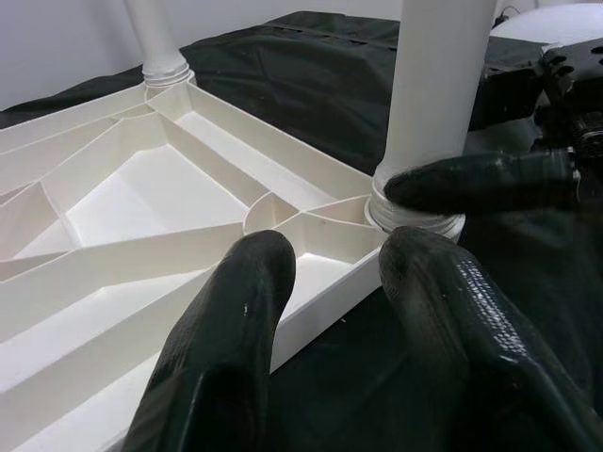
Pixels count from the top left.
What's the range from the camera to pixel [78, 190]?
~10.7 inches
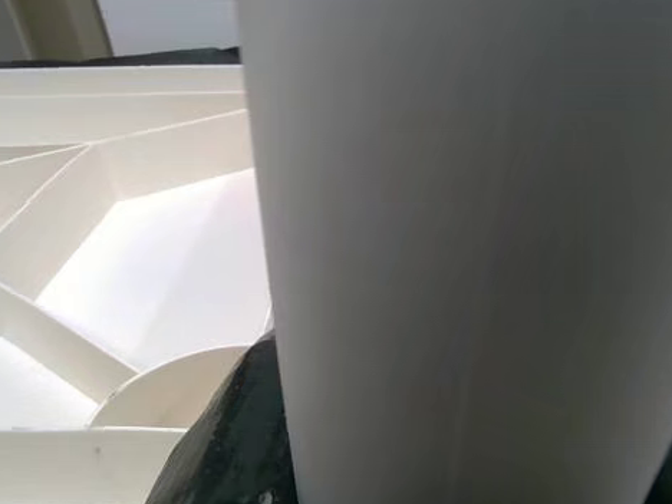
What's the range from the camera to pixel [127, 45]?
~19.6 inches
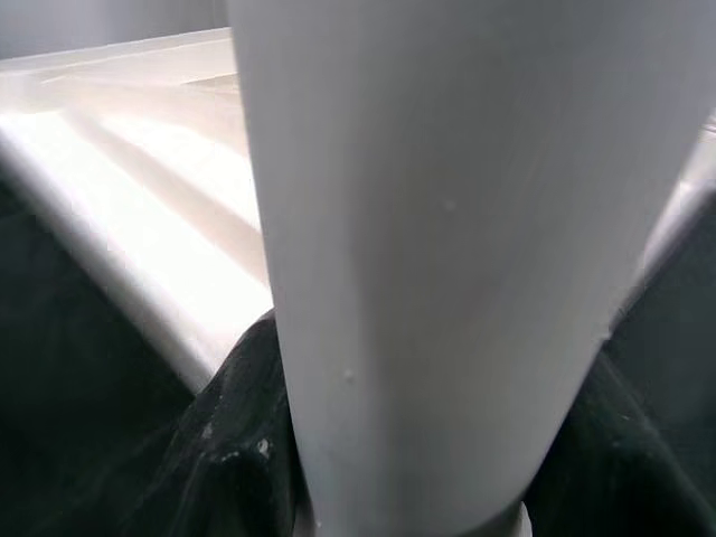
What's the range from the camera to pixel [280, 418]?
~2.3 inches
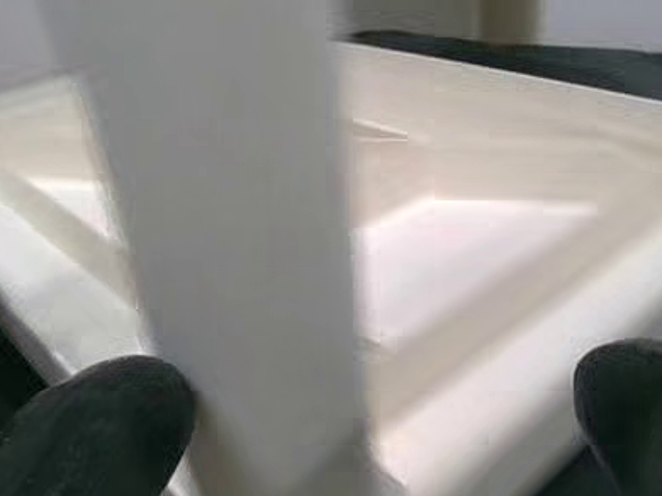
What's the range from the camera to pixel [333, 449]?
~3.9 inches
